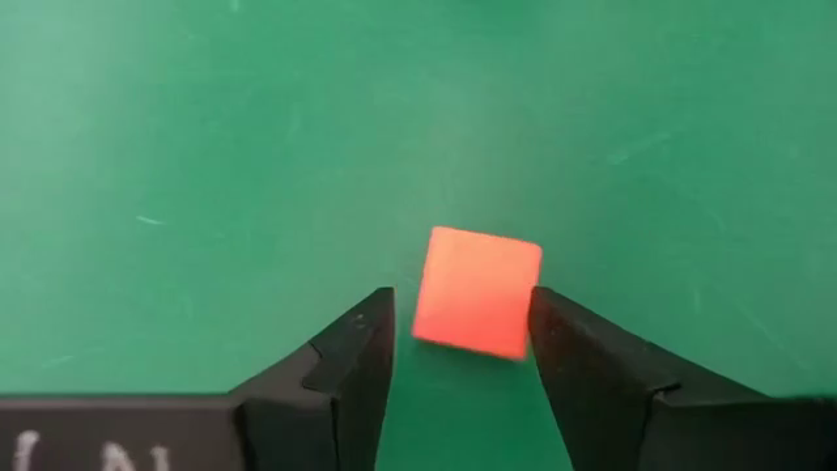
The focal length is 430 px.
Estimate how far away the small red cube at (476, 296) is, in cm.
11.2
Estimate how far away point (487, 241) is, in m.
0.113
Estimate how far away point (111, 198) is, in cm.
13.9
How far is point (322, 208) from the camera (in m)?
0.134
